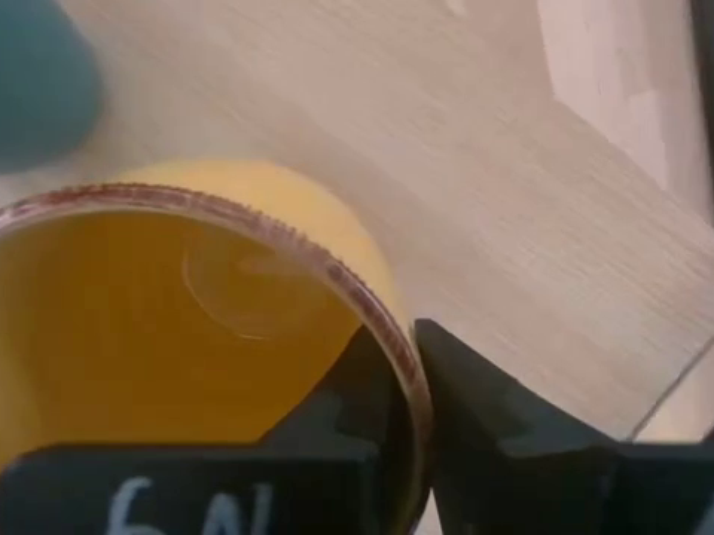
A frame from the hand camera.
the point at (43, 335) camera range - 11.0cm
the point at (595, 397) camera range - 19.3cm
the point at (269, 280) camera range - 15.1cm
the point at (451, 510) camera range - 7.4cm
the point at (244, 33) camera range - 16.2cm
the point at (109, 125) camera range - 16.6cm
